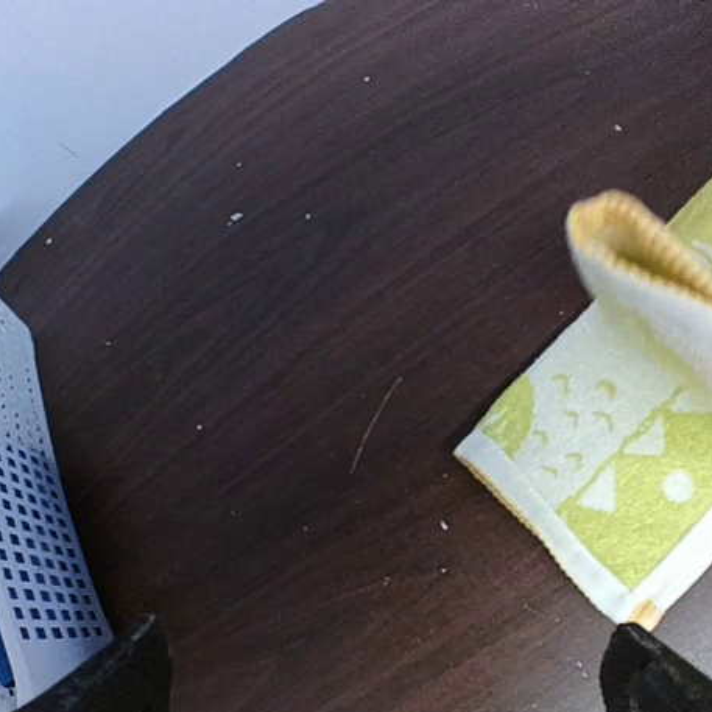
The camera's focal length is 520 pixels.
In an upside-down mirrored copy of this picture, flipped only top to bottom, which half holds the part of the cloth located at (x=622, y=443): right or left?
right
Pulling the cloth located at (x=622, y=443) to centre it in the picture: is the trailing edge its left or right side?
right
